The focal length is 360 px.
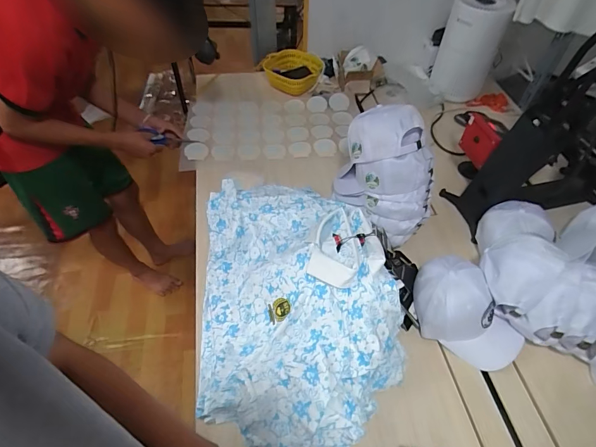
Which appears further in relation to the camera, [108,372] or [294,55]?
[294,55]

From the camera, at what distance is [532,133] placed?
0.832m

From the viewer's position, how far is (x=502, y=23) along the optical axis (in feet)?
3.871

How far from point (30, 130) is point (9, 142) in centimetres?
13.8

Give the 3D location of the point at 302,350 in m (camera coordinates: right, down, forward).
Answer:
(0.008, 0.240, 0.658)

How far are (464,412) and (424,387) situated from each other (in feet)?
0.281

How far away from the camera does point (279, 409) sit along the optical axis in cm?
59.0

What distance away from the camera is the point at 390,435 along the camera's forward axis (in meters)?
0.678

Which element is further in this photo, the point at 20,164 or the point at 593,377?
the point at 20,164

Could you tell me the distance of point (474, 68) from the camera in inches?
52.05

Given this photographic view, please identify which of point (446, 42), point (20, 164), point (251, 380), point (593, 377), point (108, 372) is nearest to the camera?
point (108, 372)

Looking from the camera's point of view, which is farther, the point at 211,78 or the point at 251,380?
the point at 211,78

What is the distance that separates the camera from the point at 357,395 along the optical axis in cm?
62.7

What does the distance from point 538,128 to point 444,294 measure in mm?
449

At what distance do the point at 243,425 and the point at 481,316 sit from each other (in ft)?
1.659

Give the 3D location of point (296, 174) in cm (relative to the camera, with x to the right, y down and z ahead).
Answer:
(-0.3, -14.8, 113.9)

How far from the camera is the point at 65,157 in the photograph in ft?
3.628

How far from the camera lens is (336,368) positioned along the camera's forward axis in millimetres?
637

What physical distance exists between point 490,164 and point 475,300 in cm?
38.1

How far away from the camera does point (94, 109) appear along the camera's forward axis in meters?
1.227

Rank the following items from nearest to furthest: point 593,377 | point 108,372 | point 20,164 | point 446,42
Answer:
point 108,372
point 593,377
point 20,164
point 446,42

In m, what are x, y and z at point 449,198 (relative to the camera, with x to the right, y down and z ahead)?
(0.434, -0.068, 1.024)

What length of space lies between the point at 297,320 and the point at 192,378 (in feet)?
3.245
